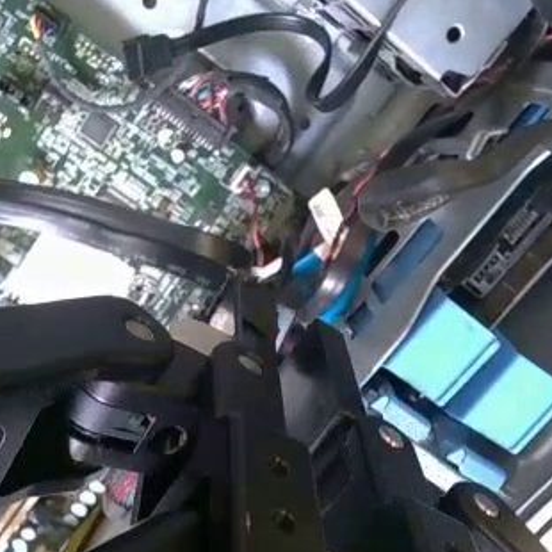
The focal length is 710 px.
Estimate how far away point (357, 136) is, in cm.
31.8
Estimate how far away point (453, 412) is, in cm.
21.6
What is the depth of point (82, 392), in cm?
10.1
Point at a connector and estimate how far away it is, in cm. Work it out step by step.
Location: (150, 56)
Opposite edges: (124, 64), (175, 51)
Span in pixels = sqrt((175 - 124)^2 + (64 - 51)^2) = 53 px
Physical span: about 2.0 cm
Depth = focal length * physical span / span in pixels = 710 * 2.0 / 53 = 26.8 cm
